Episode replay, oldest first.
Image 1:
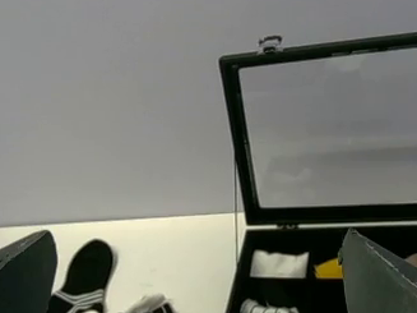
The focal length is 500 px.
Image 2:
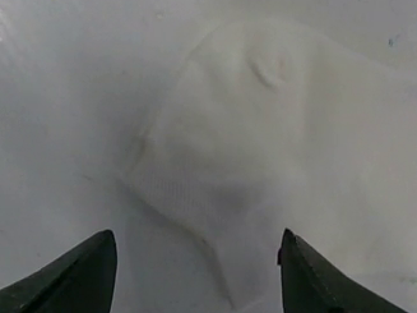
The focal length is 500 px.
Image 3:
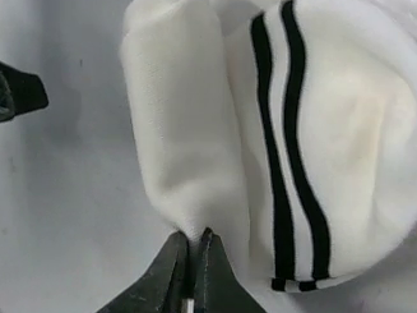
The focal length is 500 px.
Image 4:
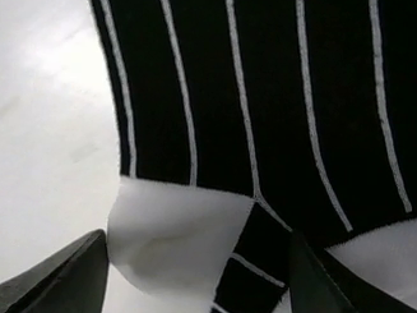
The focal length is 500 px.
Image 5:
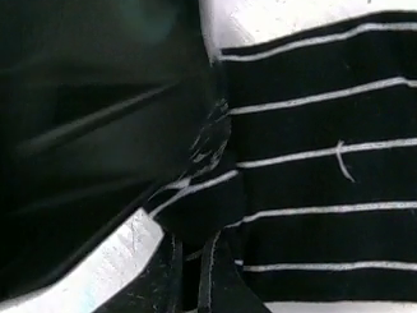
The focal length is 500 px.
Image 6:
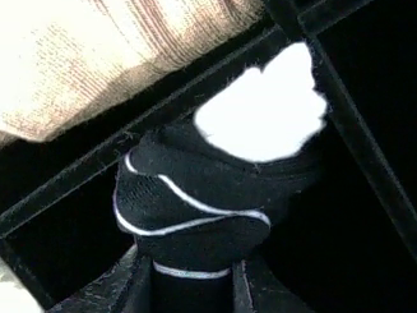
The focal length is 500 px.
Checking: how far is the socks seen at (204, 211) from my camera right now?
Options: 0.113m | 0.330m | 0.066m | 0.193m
0.113m

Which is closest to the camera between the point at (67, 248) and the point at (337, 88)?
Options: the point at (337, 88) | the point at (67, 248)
the point at (337, 88)

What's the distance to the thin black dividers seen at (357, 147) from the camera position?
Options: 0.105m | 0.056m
0.105m

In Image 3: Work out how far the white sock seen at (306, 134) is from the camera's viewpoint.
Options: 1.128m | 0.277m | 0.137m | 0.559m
0.137m

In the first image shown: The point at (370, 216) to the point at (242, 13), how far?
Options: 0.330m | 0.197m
0.330m

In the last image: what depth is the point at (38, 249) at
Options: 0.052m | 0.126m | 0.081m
0.126m

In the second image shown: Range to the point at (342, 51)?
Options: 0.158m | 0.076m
0.158m

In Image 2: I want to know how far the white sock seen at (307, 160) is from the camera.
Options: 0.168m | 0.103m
0.168m

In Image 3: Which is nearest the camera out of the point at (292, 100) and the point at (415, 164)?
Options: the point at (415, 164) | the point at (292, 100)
the point at (415, 164)

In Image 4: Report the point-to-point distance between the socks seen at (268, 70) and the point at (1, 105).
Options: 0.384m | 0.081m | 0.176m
0.081m

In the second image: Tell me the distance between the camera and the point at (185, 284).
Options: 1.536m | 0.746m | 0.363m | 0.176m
0.176m

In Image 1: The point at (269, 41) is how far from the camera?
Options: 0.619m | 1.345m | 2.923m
0.619m

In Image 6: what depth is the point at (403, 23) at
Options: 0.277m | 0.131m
0.131m

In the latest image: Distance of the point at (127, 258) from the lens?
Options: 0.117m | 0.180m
0.117m

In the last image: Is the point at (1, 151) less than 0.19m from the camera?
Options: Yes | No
Yes

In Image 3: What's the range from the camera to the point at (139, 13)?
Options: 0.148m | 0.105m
0.148m

